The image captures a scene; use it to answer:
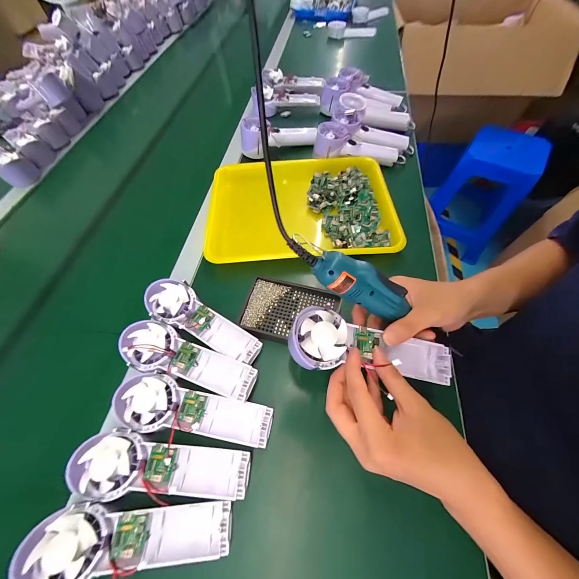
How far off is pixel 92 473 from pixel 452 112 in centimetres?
166.1

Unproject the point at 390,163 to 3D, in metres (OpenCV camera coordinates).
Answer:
(0.216, -0.271, 0.533)

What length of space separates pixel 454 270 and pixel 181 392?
1.376 m

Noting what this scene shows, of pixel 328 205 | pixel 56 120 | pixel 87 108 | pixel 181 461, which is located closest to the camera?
pixel 181 461

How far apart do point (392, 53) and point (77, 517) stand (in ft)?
4.745

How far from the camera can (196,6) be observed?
0.988 m

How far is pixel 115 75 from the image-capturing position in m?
0.727

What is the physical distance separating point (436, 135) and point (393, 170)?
1.073 meters

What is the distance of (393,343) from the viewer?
25.9cm

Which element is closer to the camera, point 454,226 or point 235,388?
point 235,388

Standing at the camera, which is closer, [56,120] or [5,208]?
[5,208]

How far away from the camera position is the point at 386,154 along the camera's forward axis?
0.530 metres

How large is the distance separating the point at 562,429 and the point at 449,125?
1477mm

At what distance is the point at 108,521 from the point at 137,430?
7.9 cm

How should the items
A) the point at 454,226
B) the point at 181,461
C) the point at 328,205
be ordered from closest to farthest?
1. the point at 181,461
2. the point at 328,205
3. the point at 454,226

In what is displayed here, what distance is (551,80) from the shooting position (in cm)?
97.6

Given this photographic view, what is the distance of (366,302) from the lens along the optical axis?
264 mm

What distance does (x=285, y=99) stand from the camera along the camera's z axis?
627 millimetres

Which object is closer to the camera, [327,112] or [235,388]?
[235,388]

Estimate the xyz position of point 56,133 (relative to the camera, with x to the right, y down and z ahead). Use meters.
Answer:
(-0.546, -0.367, 0.582)

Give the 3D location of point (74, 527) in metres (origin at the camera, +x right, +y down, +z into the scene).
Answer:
(-0.200, 0.222, 0.231)

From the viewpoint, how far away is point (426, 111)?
3.578ft

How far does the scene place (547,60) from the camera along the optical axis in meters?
0.962
